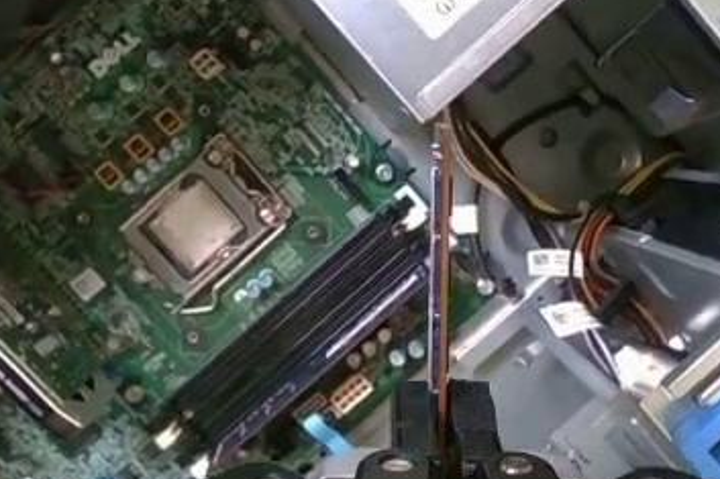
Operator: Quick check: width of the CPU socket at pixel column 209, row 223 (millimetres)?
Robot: Somewhere near 68 millimetres.
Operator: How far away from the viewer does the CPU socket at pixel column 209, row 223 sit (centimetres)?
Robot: The camera is 37.1 centimetres from the CPU socket at pixel column 209, row 223.
